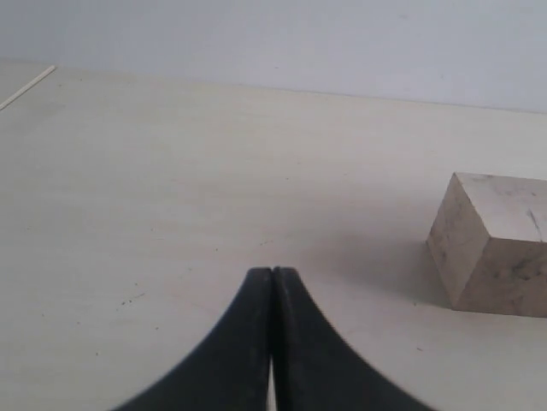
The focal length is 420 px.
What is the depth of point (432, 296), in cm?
33.5
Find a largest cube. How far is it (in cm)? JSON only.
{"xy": [494, 241], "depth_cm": 28.4}
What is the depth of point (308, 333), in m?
0.082
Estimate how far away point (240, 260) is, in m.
0.358
